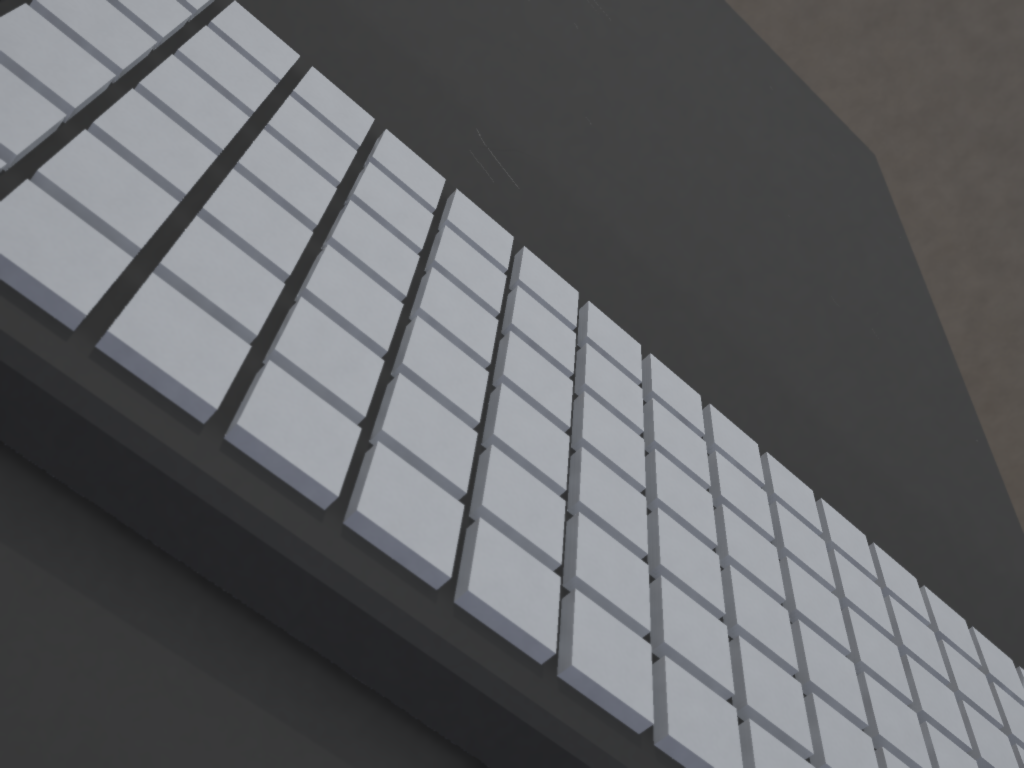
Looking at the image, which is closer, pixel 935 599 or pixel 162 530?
pixel 162 530

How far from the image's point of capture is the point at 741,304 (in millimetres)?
408

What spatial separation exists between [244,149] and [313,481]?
0.075 metres

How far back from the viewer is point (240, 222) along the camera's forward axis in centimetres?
17.9

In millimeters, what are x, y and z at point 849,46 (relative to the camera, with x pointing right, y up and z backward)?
(787, 787, -2752)

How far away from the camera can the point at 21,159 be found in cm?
15.6

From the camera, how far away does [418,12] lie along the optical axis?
368 millimetres

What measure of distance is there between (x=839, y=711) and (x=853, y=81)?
2.801m

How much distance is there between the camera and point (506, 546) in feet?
0.563

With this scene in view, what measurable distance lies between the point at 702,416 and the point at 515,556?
0.100 meters

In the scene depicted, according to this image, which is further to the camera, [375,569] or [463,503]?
[463,503]

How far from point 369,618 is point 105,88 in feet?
0.304

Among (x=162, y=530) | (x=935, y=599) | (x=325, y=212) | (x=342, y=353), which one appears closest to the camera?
(x=162, y=530)

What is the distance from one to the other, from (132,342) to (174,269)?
0.74 inches

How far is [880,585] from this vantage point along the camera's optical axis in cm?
27.5

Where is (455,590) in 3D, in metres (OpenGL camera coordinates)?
(-0.008, -0.028, -0.161)

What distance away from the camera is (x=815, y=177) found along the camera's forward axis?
2.282ft

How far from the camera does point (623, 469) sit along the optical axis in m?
0.216

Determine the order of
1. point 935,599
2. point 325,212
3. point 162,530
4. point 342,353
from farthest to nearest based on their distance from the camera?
point 935,599
point 325,212
point 342,353
point 162,530

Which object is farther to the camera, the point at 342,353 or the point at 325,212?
the point at 325,212

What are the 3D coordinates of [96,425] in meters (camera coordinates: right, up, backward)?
(-0.048, -0.005, -0.137)

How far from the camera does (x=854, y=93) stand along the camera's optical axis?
2.817 metres

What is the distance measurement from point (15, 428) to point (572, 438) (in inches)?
4.10
